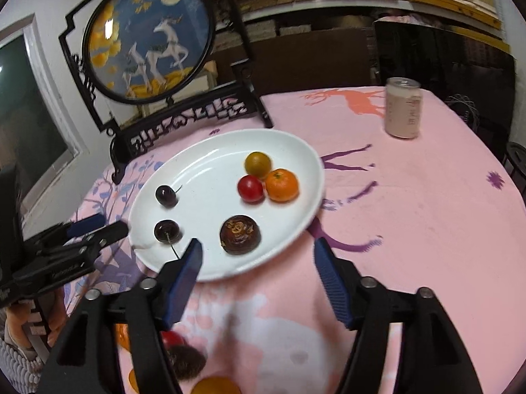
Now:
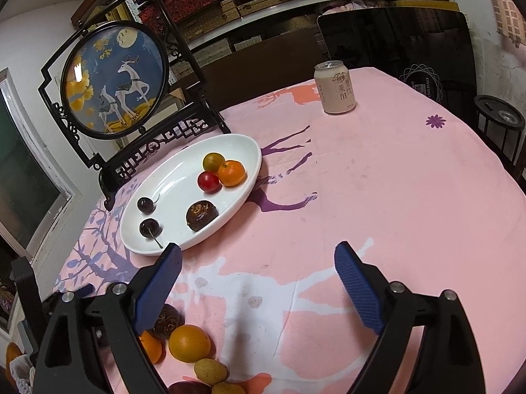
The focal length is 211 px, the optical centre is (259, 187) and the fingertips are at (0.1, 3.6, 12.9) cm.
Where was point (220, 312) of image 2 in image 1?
[254, 361]
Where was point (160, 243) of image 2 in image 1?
[177, 252]
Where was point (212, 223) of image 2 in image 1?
[257, 254]
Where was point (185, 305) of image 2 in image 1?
[209, 344]
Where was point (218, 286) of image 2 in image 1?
[254, 330]
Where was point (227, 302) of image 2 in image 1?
[265, 352]
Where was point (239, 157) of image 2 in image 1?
[293, 167]
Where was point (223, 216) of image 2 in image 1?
[271, 246]
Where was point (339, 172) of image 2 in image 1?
[408, 216]
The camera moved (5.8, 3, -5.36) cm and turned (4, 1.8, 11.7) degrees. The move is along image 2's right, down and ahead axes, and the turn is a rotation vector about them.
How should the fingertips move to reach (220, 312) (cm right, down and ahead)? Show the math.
Match in image 1: (254, 361)
Lens distortion: too large to triangulate
Depth by eye: about 16.9 cm
Right of the camera: about -3.6 cm
Down from the camera: about 11.6 cm
From the fingertips = (right, down, depth) - fingertips = (-3.6, 11.6, 16.9) - (0.1, 3.6, 12.9) = (-3.7, 8.0, 4.0) cm
Would closing now pinch that exact spot? no
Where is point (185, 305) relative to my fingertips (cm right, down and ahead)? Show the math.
Match in image 1: (209, 344)
Lens distortion: too large to triangulate
Depth by eye: about 18.5 cm
Right of the camera: about -7.7 cm
Down from the camera: about 12.3 cm
From the fingertips = (right, down, depth) - fingertips = (-7.7, 12.3, 18.5) - (0.1, 3.6, 12.9) = (-7.8, 8.7, 5.6) cm
Would closing now pinch that exact spot? no
